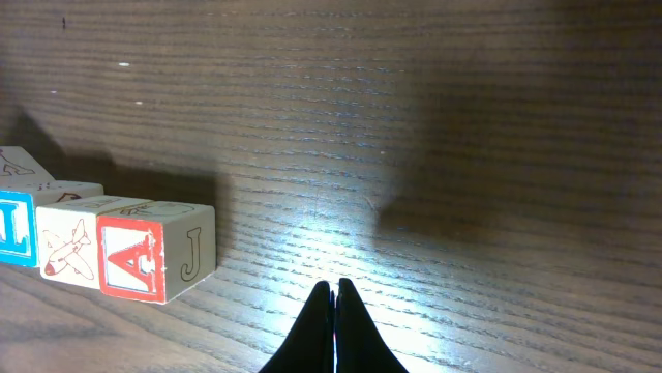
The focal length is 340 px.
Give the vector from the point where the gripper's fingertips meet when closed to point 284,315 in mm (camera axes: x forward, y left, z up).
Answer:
(41, 17, -18)

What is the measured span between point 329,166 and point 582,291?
9.1 centimetres

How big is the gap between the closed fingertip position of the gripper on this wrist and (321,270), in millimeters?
34

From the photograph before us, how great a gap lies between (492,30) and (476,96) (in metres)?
0.020

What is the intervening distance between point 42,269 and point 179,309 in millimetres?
54

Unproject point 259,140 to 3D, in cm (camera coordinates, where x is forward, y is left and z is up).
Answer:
(12.9, 2.6, 1.7)

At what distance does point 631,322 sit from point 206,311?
154mm

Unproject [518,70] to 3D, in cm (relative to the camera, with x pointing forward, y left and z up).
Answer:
(10.2, -5.9, 3.5)

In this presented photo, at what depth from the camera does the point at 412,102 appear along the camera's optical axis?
11.2 centimetres

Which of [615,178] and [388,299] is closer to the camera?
[615,178]

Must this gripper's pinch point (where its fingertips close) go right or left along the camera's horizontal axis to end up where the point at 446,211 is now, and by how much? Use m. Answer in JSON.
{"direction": "right", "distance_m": 0.040}

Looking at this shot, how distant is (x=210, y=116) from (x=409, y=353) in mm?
119

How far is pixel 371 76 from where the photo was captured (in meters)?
0.115

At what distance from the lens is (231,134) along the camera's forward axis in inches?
5.23

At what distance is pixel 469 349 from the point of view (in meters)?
0.117

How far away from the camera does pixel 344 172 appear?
0.122 m

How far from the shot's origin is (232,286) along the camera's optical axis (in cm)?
14.1

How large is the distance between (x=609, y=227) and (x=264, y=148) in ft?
0.383

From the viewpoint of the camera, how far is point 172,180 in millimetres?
143

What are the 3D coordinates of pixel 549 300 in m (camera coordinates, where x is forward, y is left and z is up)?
(0.108, -0.072, -0.038)

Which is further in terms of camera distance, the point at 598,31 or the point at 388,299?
the point at 388,299

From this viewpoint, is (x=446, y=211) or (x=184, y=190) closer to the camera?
(x=446, y=211)

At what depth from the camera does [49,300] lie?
175 mm

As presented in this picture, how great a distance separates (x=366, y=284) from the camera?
124 millimetres

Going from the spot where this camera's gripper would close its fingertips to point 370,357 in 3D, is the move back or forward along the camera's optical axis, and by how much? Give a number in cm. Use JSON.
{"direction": "back", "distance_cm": 3.9}
